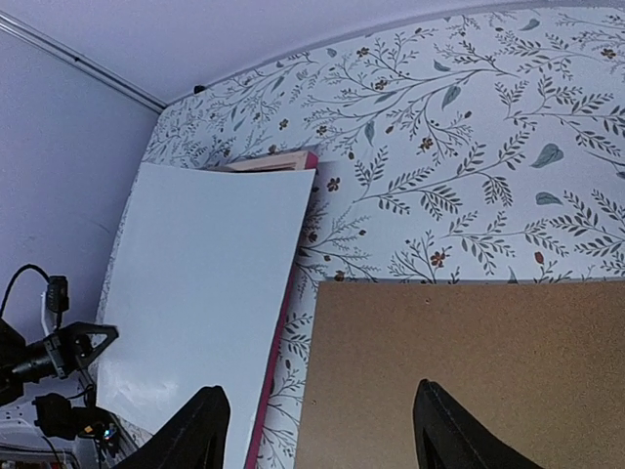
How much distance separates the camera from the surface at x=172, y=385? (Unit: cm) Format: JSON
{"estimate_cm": 37.0}
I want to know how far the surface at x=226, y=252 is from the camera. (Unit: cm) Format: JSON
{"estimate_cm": 37.3}
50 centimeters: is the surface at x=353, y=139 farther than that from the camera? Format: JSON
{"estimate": false}
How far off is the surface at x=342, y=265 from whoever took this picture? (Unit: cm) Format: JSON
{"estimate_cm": 31.9}
